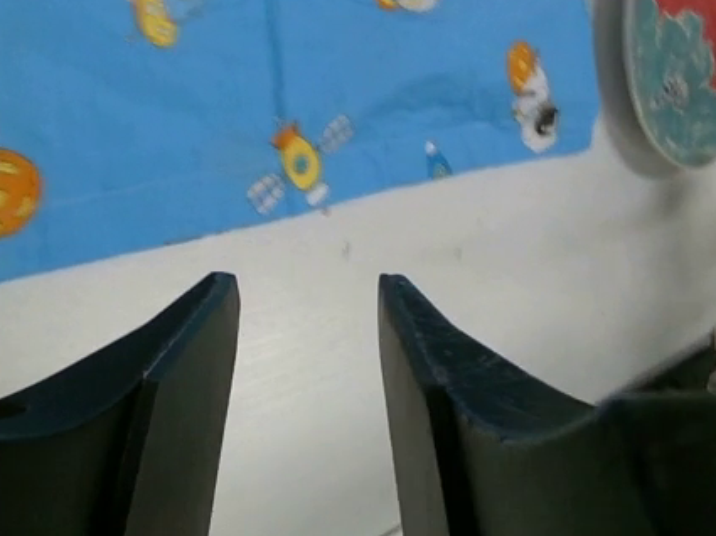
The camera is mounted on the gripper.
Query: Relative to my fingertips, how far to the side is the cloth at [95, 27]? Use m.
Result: 0.093 m to the left or so.
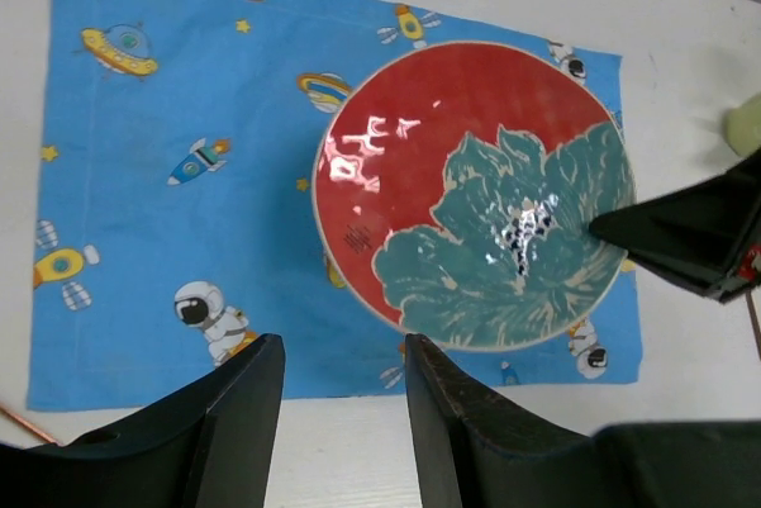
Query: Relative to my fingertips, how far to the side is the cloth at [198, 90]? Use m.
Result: 0.122 m to the left or so.
